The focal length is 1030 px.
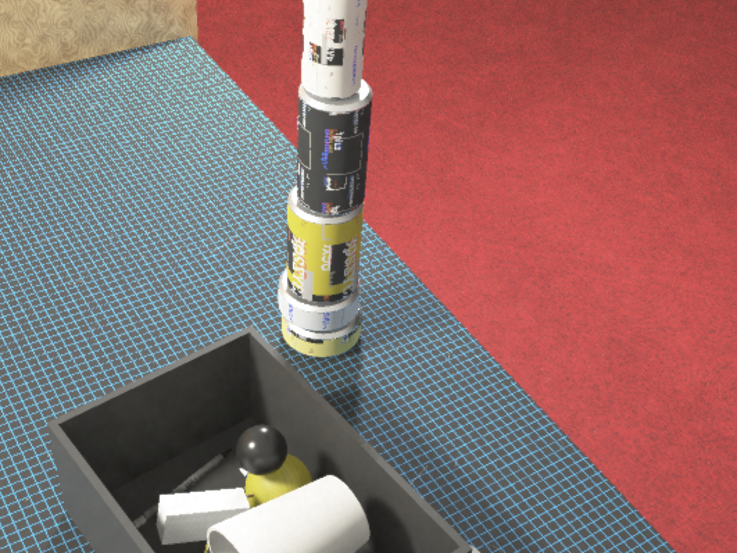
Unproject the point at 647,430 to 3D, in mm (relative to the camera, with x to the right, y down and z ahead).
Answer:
(587, 323, 2151)

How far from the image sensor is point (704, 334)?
2384 millimetres

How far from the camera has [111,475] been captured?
93.5 cm

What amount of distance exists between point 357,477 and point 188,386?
0.176 metres

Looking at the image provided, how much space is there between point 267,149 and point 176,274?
0.270 metres

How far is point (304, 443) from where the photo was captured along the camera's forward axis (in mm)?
945

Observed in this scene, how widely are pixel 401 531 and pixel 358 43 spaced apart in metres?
0.411

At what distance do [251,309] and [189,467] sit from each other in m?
0.226

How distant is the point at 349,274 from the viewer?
3.408ft

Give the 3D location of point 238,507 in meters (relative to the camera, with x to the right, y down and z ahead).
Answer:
(-0.107, 0.190, 0.852)

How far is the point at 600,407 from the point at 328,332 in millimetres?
1259

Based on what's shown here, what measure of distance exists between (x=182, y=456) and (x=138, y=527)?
8.8 centimetres

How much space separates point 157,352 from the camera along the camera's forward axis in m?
1.086

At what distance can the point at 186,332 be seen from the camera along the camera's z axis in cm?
111.0

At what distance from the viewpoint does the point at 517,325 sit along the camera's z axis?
2.365 meters

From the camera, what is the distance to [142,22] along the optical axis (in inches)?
60.20

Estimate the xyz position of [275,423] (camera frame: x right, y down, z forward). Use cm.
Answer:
(-8.8, 13.9, 98.0)

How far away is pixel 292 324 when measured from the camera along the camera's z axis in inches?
42.56
